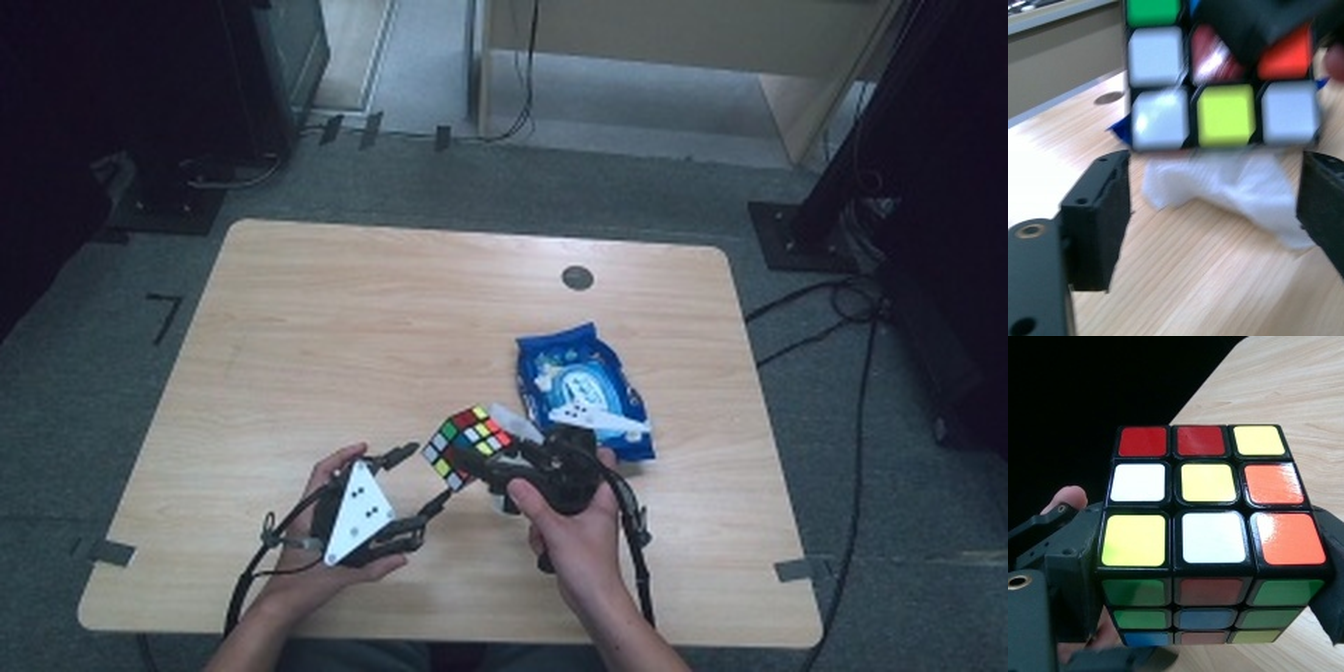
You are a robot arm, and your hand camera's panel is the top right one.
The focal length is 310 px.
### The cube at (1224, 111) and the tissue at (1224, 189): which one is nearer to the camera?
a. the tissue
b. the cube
b

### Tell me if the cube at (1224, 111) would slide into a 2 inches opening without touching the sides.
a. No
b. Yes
b

